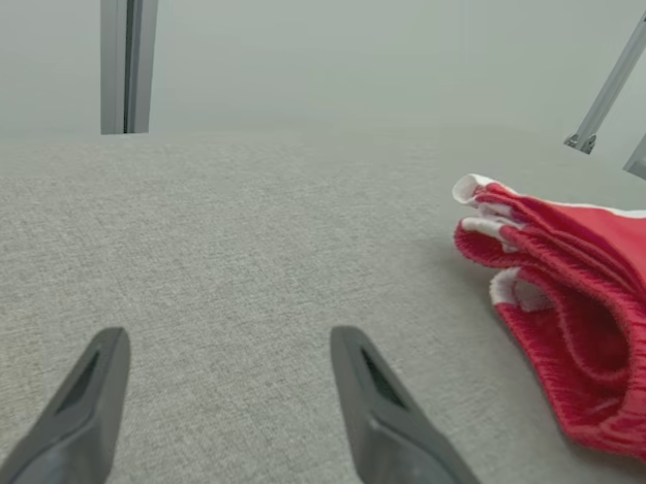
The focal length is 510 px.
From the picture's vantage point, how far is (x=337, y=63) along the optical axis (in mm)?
775

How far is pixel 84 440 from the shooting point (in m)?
0.070

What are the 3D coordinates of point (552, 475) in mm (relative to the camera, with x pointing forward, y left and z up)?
(171, -75, -77)

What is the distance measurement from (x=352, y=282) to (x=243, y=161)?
136 millimetres

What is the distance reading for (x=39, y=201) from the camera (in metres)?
0.229

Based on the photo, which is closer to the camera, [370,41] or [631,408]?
[631,408]

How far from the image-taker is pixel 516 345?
22.4 centimetres

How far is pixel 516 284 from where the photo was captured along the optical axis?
9.24 inches

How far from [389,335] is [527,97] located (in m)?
0.947

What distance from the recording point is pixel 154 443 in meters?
0.135

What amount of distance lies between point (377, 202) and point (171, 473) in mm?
216

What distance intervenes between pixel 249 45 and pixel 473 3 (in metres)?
0.373

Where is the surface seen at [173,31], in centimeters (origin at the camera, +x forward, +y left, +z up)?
(61.7, 17.8, 25.0)

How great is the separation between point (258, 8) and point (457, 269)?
1.715 ft

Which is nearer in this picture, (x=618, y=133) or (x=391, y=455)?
(x=391, y=455)

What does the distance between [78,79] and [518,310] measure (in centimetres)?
53.8

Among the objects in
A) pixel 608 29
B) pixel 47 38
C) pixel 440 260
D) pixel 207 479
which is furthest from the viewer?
pixel 608 29

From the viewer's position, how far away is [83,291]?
0.180 m

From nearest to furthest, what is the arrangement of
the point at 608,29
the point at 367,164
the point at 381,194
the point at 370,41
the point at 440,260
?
the point at 440,260
the point at 381,194
the point at 367,164
the point at 370,41
the point at 608,29

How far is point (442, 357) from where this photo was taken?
20.3 cm

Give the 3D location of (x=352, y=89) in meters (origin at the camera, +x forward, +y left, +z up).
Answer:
(0.817, -0.042, 0.227)

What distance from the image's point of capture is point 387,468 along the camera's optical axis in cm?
7.6

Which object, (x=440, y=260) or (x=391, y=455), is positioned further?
(x=440, y=260)
